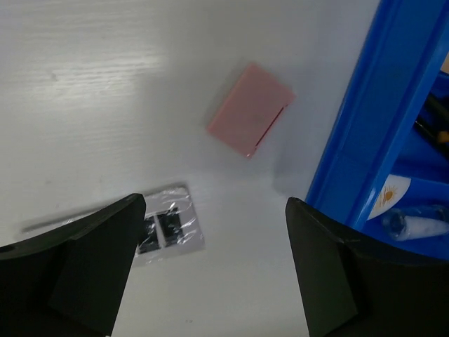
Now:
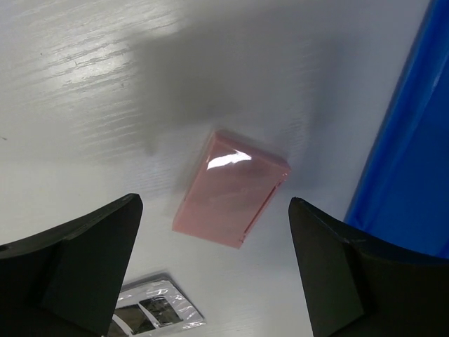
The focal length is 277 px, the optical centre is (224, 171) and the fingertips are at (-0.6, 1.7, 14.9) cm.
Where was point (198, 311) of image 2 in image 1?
[200, 228]
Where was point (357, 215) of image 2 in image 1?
[335, 141]
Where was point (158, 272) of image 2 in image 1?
[178, 180]
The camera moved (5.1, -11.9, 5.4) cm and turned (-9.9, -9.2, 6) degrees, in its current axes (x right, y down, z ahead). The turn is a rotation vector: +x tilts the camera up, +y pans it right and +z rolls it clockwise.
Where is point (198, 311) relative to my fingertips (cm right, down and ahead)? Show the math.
Same point in image 1: (200, 228)
Lens distortion: small
With the camera's turn undone = (200, 228) rotated by (9.9, 9.2, -6) degrees = (248, 179)
Disparity in y = 179 - 311 = -132 px
Pixels from centre = 179 - 171 = 8 px
Depth = (focal length · move down - pixels from centre · move ahead) / disparity = (277 · (-11.9) - 8 · 5.4) / (-132) = (-3296.3 - 43.2) / (-132) = -3339.5 / (-132) = 25.3 cm
Right of the camera = (x - centre x) · depth / focal length = (198 - 224) · 25.3 / 277 = -2.4 cm
Down from the camera = (y - centre y) · depth / focal length = (311 - 171) · 25.3 / 277 = 12.8 cm
Offset = (right, down, depth) - fingertips = (-2.4, 12.8, 25.3) - (-0.6, 1.7, 14.9) = (-1.8, 11.1, 10.4) cm
Is that point where the fingertips would close? no
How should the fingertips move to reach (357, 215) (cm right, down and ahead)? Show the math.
Same point in image 1: (335, 141)
Lens distortion: small
With the camera's turn undone = (335, 141) rotated by (9.9, 9.2, -6) degrees = (390, 71)
Disparity in y = 71 - 215 = -144 px
Pixels from centre = 71 - 171 = -100 px
Depth = (focal length · move down - pixels from centre · move ahead) / disparity = (277 · (-11.9) - (-100) · 5.4) / (-144) = (-3296.3 - (-540)) / (-144) = -2756.3 / (-144) = 19.1 cm
Right of the camera = (x - centre x) · depth / focal length = (357 - 224) · 19.1 / 277 = 9.2 cm
Down from the camera = (y - centre y) · depth / focal length = (215 - 171) · 19.1 / 277 = 3.0 cm
Offset = (right, down, depth) - fingertips = (9.2, 3.0, 19.1) - (-0.6, 1.7, 14.9) = (9.8, 1.3, 4.2) cm
Is that point where the fingertips would close? no
